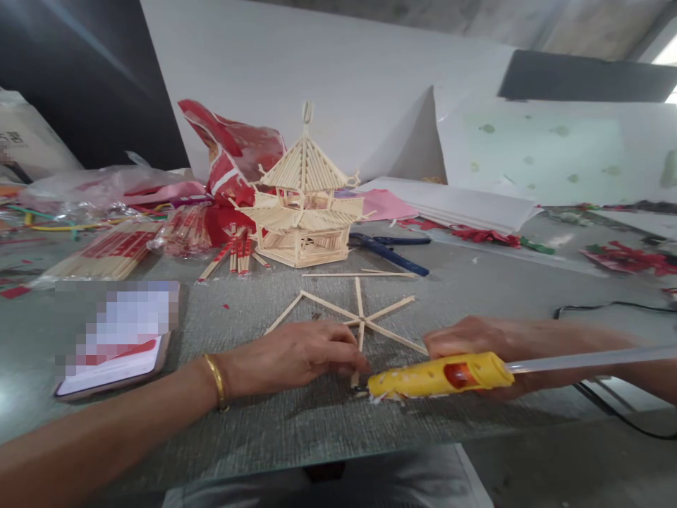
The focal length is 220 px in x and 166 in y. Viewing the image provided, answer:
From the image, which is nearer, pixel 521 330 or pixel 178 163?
pixel 521 330

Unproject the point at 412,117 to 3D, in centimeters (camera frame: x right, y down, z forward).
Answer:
(26.5, -66.2, 82.6)

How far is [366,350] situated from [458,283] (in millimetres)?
228

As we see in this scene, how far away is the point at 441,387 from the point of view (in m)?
0.158

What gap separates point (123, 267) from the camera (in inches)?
12.51

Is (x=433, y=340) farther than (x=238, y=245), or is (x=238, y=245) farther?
(x=238, y=245)

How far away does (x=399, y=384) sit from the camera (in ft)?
0.571

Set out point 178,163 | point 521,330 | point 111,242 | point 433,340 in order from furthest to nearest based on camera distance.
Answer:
point 178,163 → point 111,242 → point 433,340 → point 521,330

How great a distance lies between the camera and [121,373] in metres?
0.193

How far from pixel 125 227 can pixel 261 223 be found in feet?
0.997

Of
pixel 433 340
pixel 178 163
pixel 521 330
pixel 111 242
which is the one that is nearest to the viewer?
pixel 521 330

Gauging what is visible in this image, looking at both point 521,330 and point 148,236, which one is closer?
point 521,330

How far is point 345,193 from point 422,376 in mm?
748

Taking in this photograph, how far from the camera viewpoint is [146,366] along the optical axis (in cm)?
20.2

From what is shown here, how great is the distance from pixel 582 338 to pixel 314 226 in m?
0.285

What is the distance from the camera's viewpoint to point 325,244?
1.435 feet

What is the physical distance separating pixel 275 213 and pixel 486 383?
1.100 feet

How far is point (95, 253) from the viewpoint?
327 millimetres

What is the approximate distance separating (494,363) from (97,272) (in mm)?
469

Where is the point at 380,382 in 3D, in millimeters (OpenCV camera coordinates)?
(33, 137, 184)

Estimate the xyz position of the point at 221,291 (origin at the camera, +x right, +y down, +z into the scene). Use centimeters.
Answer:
(-17.1, 7.2, 31.2)

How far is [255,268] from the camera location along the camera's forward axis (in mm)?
366

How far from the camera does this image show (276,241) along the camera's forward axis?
433mm
